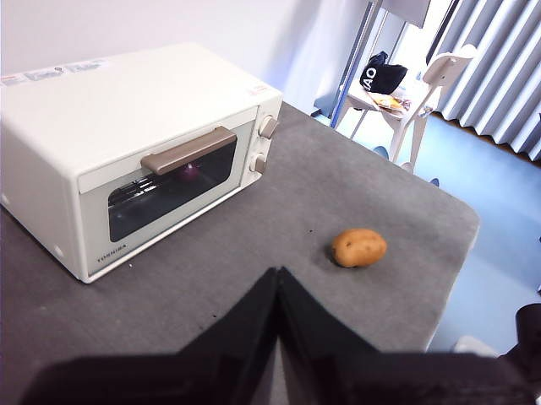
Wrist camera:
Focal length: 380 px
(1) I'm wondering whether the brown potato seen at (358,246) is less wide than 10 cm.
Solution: yes
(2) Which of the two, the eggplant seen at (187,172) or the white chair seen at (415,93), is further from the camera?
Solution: the white chair
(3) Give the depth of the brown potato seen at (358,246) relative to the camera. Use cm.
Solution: 61.1 cm
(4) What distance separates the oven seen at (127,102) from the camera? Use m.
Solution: 0.483 m
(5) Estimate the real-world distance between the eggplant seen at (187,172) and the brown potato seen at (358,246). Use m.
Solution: 0.289 m
